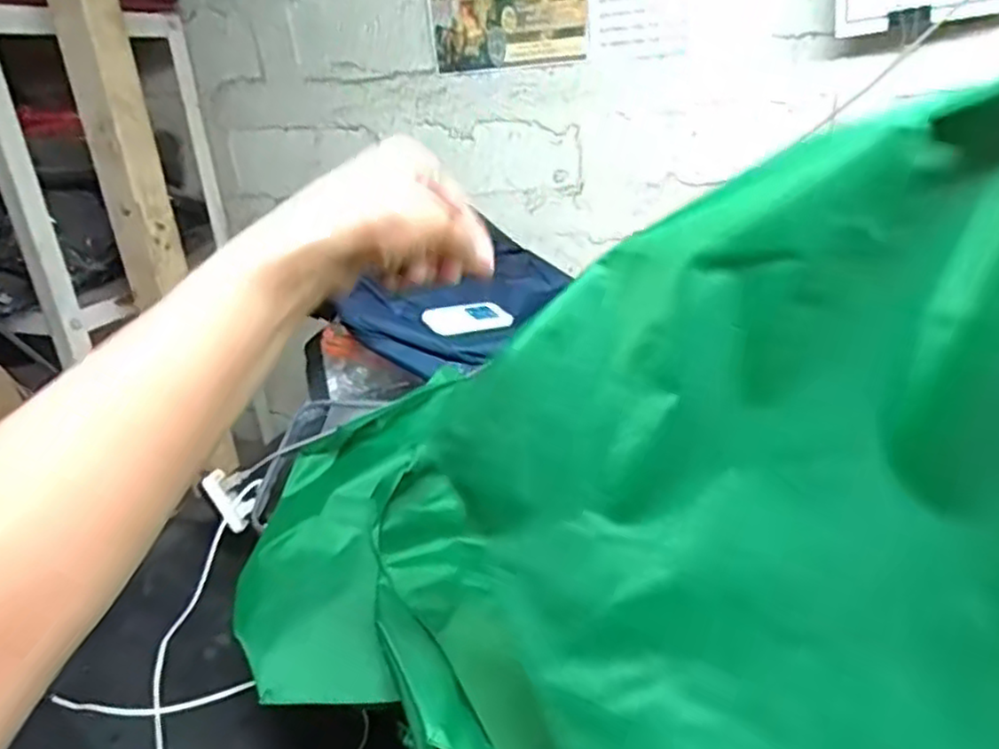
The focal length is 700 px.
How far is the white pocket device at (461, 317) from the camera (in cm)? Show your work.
Opposite edges: (426, 326), (511, 314)
Physical span ≈ 11.6 cm
Span in the image = √((511 − 426)² + (326 − 314)²) = 86 px
Depth = focal length × physical span / span in the image = 700 × 11.6 / 86 = 94.4 cm
